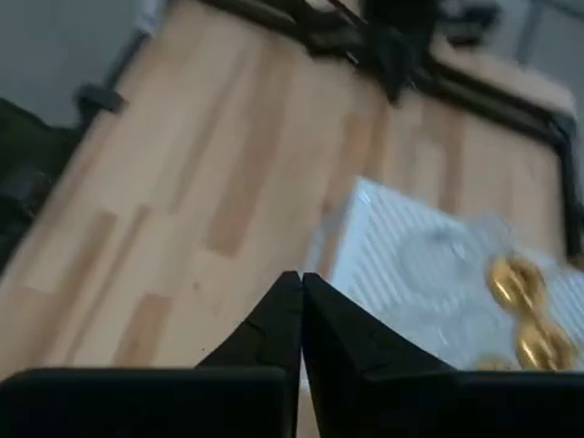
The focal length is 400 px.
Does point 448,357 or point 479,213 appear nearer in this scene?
point 448,357

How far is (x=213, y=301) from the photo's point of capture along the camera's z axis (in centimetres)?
45.7

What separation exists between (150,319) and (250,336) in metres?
0.401

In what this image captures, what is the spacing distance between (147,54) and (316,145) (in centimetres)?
28.1

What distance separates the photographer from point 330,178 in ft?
1.890

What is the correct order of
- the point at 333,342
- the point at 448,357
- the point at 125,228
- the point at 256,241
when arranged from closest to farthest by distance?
1. the point at 333,342
2. the point at 448,357
3. the point at 125,228
4. the point at 256,241

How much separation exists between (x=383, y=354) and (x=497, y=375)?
27 millimetres

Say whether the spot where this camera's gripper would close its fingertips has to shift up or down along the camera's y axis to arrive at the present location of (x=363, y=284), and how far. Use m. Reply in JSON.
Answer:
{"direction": "down", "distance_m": 0.040}

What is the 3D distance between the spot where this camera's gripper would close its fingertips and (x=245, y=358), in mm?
50

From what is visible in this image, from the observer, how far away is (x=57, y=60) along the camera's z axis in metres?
0.525

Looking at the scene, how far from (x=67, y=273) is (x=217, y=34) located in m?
0.425

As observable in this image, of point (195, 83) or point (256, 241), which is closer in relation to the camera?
point (256, 241)

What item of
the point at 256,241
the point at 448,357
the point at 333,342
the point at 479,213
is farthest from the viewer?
the point at 479,213

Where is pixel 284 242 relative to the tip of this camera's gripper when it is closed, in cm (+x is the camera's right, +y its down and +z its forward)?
(-1.4, 1.1, 40.4)

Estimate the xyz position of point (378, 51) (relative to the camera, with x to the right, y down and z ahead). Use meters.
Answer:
(0.142, -0.275, 0.667)

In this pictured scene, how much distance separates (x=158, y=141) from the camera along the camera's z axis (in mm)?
517

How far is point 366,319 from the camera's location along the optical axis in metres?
0.076

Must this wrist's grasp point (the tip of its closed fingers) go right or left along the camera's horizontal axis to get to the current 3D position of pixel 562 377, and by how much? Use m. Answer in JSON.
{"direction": "right", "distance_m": 0.022}

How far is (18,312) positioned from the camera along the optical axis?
39.2cm

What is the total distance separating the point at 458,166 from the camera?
660 millimetres

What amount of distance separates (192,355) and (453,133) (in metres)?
0.544

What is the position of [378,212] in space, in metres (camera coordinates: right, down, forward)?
(0.087, -0.007, 0.408)

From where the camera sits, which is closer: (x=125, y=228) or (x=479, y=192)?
(x=125, y=228)

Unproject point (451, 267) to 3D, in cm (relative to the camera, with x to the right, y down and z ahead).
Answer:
(15.9, 4.8, 40.8)

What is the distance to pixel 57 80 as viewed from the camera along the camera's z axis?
1.682 feet

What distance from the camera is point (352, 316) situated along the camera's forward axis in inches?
3.03

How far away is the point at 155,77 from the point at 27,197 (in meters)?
0.256
